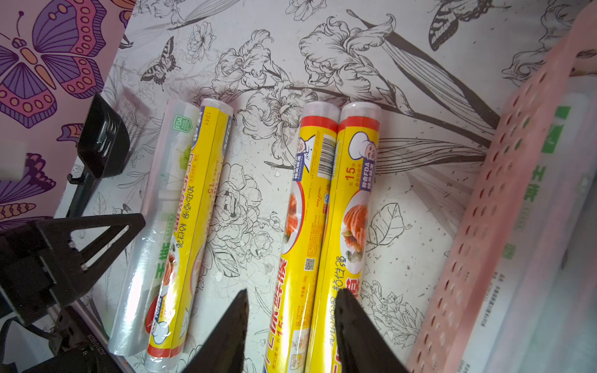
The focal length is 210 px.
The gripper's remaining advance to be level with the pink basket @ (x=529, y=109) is 7.6 centimetres.
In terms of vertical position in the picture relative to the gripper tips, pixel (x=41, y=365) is further down.
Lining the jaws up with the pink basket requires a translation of 14.8 centimetres to the right and 6.8 centimetres up.
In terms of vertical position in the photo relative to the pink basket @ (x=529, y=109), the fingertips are further down.
